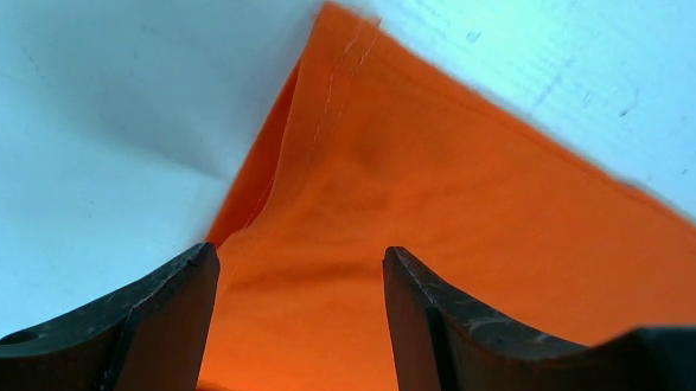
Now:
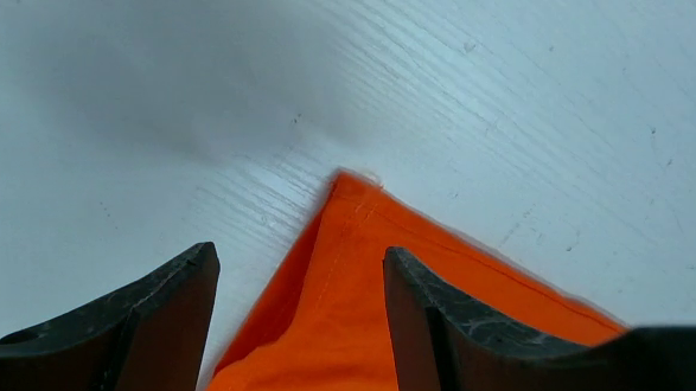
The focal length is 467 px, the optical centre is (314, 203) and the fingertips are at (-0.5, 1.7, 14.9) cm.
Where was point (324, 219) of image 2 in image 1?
[305, 68]
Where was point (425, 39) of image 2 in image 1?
out of view
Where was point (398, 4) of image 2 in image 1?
out of view
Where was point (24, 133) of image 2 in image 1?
out of view
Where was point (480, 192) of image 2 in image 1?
[510, 30]
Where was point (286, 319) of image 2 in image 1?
[268, 204]
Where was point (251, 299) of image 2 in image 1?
[227, 180]
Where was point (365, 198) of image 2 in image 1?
[358, 34]
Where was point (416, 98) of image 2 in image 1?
out of view
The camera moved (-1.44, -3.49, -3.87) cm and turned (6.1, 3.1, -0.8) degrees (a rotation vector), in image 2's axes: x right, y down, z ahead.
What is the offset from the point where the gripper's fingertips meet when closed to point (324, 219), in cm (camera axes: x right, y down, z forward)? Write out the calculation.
Match in image 1: (305, 68)
Lens distortion: small
Without the rotation = (305, 68) rotated by (-6.1, -3.1, 0.8) degrees = (282, 120)
Shift in y = 120 - 219 = -99 px
Pixels from centre = 120 - 203 = -83 px
Depth = (focal length * move down - pixels from centre * move ahead) / shift = (467 * (-3.49) - (-83) * (-3.87)) / (-99) = (-1629.83 - 321.21) / (-99) = -1951.04 / (-99) = 19.7 cm
Right of the camera = (x - centre x) * depth / focal length = (324 - 314) * 19.7 / 467 = 0.4 cm
Down from the camera = (y - centre y) * depth / focal length = (219 - 203) * 19.7 / 467 = 0.7 cm
From the fingertips = (right, down, depth) - fingertips = (0.4, 0.7, 19.7) - (-0.5, 1.7, 14.9) = (0.9, -1.0, 4.8) cm
Between the fingers? no
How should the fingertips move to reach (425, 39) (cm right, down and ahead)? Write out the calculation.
Match in image 1: out of view, so can't triangulate
Depth ~ 17.0 cm
Right of the camera = (x - centre x) * depth / focal length = (425 - 314) * 17.0 / 467 = 4.0 cm
Down from the camera = (y - centre y) * depth / focal length = (39 - 203) * 17.0 / 467 = -6.0 cm
From the fingertips = (right, down, depth) - fingertips = (4.0, -6.0, 17.0) - (-0.5, 1.7, 14.9) = (4.5, -7.7, 2.1) cm
Between the fingers? no
